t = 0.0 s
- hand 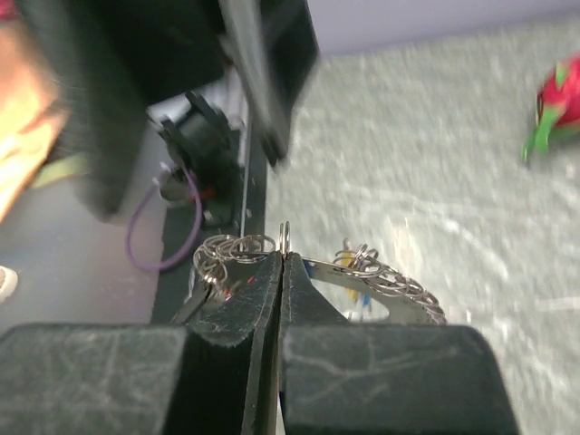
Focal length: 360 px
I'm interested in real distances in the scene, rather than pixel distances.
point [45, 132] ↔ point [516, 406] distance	34.8 inches
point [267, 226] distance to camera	21.0 inches
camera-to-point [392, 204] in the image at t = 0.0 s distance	20.1 inches
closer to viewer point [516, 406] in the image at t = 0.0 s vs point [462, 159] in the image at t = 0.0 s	Point [516, 406] in the image at t = 0.0 s
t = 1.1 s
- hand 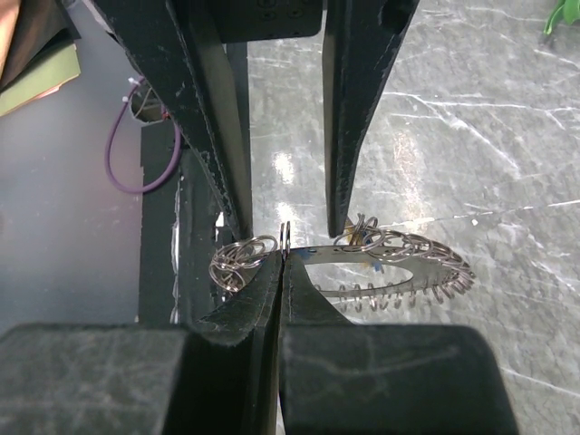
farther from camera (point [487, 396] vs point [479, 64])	Point [479, 64]
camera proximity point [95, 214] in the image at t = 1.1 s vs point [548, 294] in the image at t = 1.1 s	Point [548, 294] in the image at t = 1.1 s
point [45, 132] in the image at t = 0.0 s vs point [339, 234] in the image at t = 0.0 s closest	Point [339, 234] in the image at t = 0.0 s
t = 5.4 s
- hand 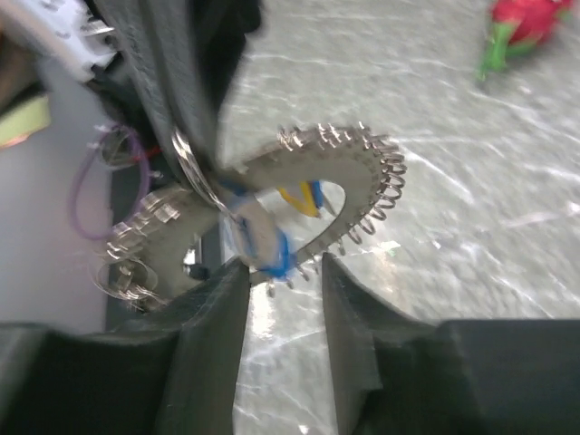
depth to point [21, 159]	22.6 inches
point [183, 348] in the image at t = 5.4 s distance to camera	2.6 inches
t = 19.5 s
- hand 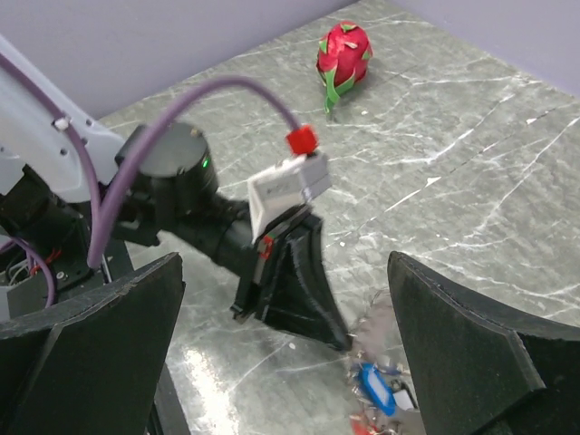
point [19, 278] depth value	19.8 inches
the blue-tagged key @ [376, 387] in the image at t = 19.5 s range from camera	13.6 inches
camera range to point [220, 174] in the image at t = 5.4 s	4.5 inches
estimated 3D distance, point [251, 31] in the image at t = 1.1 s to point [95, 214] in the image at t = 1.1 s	18.0 inches
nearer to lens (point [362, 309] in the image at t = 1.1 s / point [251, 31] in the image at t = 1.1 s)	Point [251, 31] in the image at t = 1.1 s
